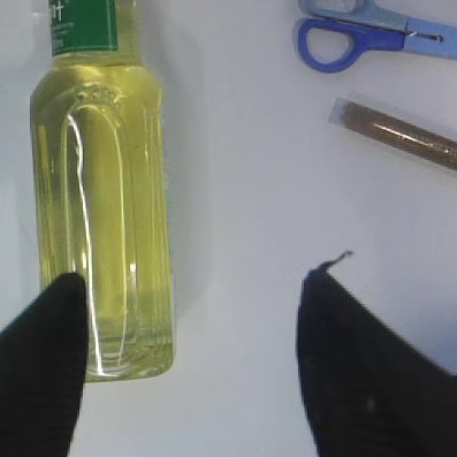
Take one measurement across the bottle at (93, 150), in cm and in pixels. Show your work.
Physical size ≈ 5.7 cm
Endpoints: (34, 154), (161, 147)
Size in pixels = √((161 - 34)² + (154 - 147)²) = 127 px
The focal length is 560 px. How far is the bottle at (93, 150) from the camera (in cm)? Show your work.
Depth = focal length × physical size / size in pixels = 560 × 5.7 / 127 = 25.1 cm
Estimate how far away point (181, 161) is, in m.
0.307
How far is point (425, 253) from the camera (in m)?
0.313
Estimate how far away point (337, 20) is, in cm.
30.0
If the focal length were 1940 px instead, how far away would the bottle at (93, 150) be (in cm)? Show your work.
Depth = focal length × physical size / size in pixels = 1940 × 5.7 / 127 = 87.1 cm
